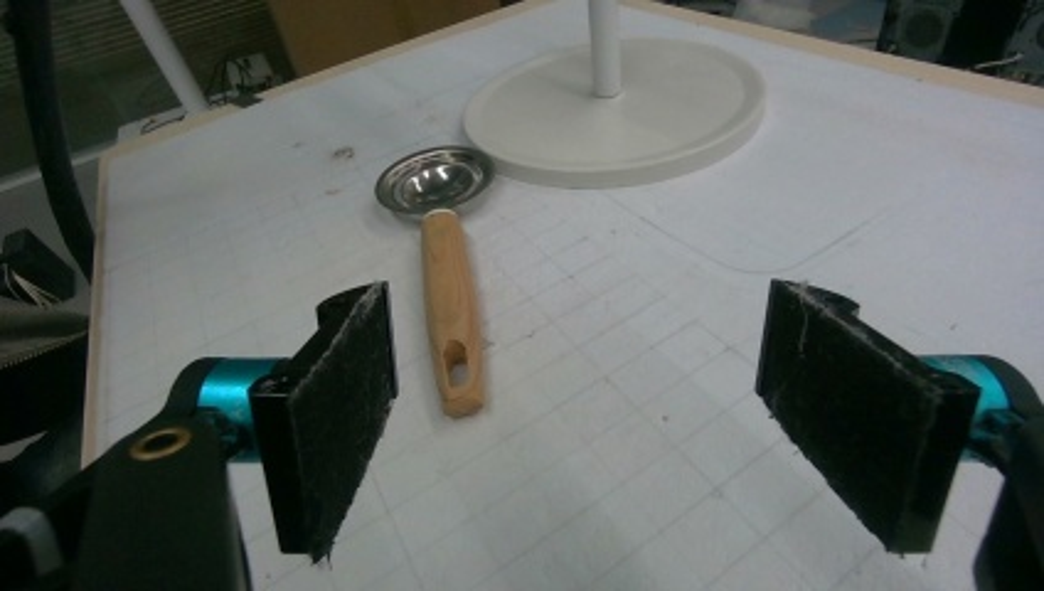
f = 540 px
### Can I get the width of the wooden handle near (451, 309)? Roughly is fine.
0.02 m

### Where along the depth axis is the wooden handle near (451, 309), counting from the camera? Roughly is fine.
That's 0.23 m.

